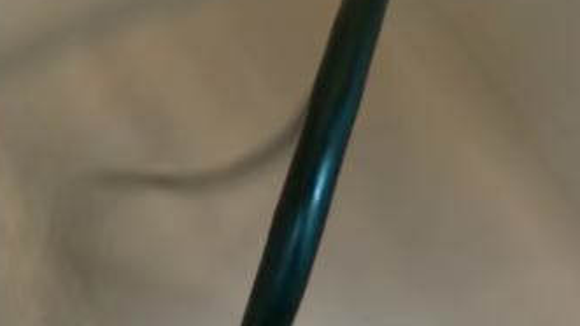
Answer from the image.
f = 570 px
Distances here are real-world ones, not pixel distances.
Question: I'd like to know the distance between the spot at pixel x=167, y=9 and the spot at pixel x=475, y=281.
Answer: approximately 33.8 cm

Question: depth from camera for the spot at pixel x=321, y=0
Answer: approximately 52.5 cm

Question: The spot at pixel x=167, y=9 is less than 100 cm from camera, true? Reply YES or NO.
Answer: YES

